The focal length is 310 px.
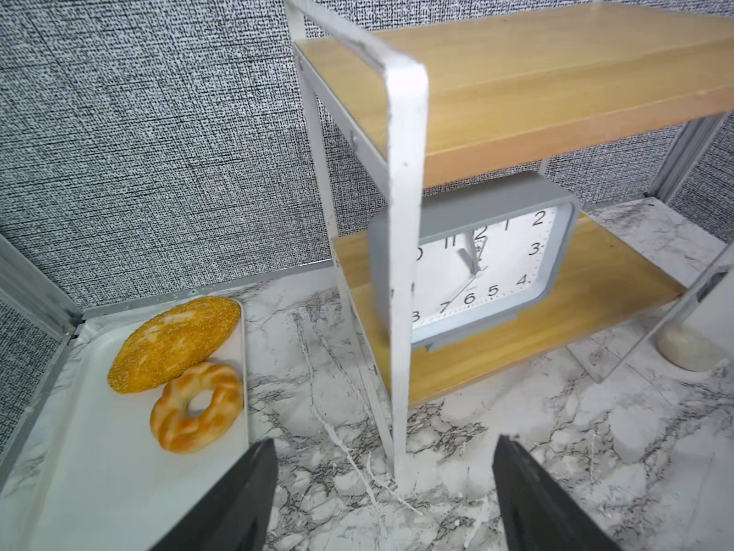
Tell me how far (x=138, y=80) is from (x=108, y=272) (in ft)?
0.98

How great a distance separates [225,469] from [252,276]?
11.49 inches

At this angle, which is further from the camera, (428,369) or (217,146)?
(217,146)

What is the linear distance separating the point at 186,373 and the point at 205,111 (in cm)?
32.2

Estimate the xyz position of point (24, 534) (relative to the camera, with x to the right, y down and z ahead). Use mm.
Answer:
(-336, 238, 314)

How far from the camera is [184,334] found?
0.41 meters

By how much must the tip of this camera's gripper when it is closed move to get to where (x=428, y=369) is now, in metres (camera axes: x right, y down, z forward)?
(0.043, 0.016, 0.140)

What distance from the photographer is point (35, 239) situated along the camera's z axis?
47.8 cm

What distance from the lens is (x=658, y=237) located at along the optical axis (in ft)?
1.75

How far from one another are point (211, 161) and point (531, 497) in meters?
0.51

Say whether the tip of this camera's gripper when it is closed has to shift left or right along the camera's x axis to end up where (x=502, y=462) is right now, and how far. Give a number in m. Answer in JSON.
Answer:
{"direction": "right", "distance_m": 0.034}

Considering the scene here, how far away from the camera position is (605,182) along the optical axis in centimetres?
63.7

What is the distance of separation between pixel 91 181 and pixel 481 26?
51.6 centimetres

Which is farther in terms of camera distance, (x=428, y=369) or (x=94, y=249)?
(x=94, y=249)

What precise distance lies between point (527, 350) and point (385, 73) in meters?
0.23

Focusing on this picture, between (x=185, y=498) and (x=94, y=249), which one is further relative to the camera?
(x=94, y=249)

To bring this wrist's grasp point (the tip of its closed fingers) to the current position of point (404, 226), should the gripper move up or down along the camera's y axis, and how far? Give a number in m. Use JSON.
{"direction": "up", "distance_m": 0.068}

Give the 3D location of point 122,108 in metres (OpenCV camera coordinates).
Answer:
(-0.305, -0.196, 0.402)

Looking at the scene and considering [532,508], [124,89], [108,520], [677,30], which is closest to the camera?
[532,508]

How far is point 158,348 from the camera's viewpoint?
1.309ft

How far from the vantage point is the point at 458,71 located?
151mm

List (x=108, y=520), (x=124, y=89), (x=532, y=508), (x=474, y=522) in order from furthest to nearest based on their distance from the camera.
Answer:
(x=124, y=89) → (x=108, y=520) → (x=474, y=522) → (x=532, y=508)

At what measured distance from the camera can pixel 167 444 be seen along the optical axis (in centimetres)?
34.7

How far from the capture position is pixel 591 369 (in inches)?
15.12

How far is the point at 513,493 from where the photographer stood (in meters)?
0.08

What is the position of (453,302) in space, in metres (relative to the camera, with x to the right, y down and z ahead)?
(0.070, 0.020, 0.242)

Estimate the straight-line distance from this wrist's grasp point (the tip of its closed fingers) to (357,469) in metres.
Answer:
0.28
